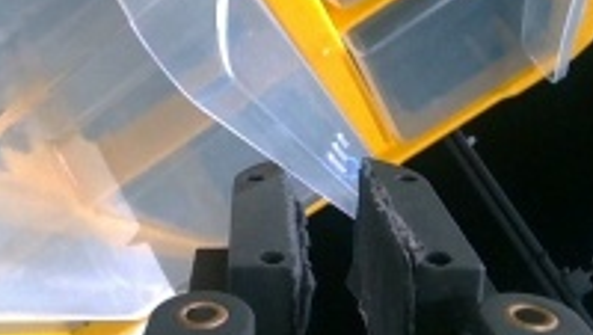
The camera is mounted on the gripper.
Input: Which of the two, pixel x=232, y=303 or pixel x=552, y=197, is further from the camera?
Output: pixel x=552, y=197
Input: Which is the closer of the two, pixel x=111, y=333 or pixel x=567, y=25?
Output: pixel x=567, y=25
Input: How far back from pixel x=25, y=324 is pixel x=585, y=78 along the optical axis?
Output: 209.8 cm
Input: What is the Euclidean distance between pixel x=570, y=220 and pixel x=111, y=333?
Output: 235.0 cm
